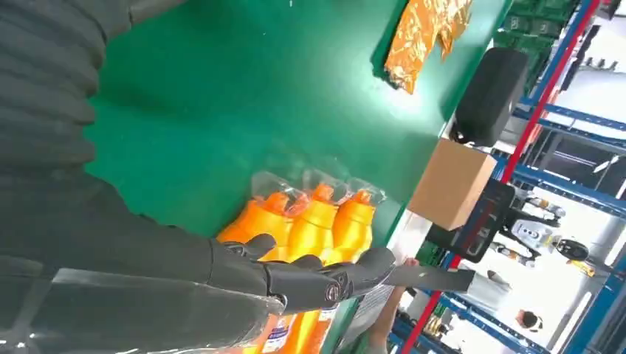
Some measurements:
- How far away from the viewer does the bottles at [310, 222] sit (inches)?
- Estimated at 13.1 inches.
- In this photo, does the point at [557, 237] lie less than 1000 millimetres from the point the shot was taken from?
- No
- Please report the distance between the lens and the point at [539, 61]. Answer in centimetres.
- Around 242.2 centimetres.
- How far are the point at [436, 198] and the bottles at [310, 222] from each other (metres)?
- I'd say 0.528 metres.
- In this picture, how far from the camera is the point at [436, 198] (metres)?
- The depth is 0.768 metres.
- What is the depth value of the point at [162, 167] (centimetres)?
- About 22.0 centimetres.
